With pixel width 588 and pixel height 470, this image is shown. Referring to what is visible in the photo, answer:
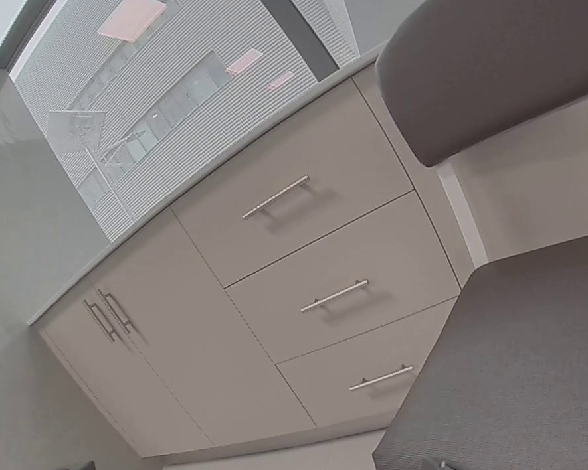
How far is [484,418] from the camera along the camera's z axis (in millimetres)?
224

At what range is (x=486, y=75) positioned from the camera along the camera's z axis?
39.0 centimetres

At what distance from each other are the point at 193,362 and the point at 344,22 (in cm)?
107.0

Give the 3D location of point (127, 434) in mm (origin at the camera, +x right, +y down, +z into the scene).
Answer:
(-607, 722, 1036)

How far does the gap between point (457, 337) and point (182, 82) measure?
1168 mm

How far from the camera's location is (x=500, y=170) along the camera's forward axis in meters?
0.55

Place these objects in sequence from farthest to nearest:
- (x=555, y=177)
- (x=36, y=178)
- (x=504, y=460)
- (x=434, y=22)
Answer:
(x=36, y=178) → (x=555, y=177) → (x=434, y=22) → (x=504, y=460)

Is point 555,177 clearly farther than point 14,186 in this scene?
No

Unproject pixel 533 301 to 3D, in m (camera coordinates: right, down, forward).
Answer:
(0.256, 0.060, 0.326)

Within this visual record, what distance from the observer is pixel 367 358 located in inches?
28.19

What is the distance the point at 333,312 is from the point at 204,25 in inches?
39.39

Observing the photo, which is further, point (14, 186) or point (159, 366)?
point (14, 186)

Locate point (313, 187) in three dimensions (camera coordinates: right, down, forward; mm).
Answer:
(37, -87, 638)

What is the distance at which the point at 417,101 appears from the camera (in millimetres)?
456

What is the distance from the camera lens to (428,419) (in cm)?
25.9

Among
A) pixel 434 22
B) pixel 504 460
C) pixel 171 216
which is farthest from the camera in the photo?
pixel 171 216

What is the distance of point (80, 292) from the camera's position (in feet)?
2.85

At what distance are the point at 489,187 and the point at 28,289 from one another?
1402 millimetres

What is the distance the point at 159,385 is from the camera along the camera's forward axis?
901 mm

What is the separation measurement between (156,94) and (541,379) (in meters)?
1.33

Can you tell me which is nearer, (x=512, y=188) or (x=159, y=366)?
(x=512, y=188)

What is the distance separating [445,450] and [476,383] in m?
0.07

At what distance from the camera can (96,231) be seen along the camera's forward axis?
1.43m
